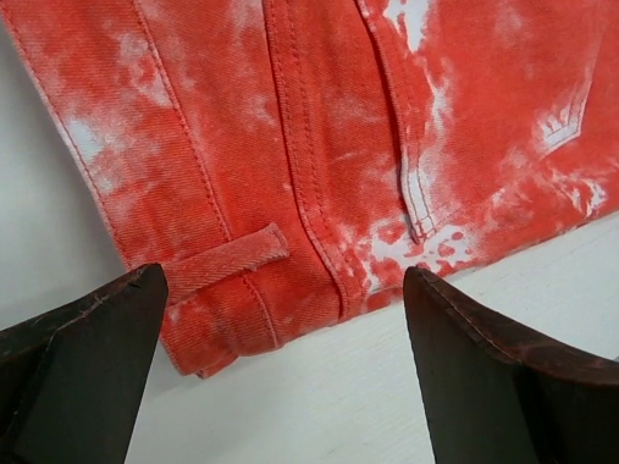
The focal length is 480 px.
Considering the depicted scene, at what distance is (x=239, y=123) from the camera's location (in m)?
0.173

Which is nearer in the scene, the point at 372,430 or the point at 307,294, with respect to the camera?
the point at 307,294

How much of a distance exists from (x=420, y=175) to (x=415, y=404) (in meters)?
0.135

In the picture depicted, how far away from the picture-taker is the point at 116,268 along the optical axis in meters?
0.192

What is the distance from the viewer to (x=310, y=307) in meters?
0.178

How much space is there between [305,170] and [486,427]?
0.123m

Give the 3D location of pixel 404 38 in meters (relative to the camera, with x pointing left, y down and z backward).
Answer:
(-0.038, -0.076, -0.188)

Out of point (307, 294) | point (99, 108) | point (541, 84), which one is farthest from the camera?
point (541, 84)

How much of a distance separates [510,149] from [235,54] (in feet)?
0.463

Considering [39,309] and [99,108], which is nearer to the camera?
[99,108]

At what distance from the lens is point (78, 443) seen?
0.311ft

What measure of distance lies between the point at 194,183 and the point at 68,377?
9.2 cm

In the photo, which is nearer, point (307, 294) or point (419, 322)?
point (419, 322)

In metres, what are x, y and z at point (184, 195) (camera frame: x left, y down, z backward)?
(0.044, -0.013, -0.170)

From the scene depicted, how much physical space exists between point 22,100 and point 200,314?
0.103 meters

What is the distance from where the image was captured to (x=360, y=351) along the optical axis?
0.809 ft

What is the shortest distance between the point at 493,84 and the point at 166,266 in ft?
0.547

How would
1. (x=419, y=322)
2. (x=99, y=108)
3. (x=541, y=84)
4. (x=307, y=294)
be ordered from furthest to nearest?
(x=541, y=84) > (x=307, y=294) > (x=99, y=108) > (x=419, y=322)

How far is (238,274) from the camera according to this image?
179 mm

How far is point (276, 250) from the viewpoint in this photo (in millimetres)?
177

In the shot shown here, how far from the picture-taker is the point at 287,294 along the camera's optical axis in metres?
0.179

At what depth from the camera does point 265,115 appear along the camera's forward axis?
176mm

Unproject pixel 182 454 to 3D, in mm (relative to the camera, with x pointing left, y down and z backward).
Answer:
(57, 100, -215)
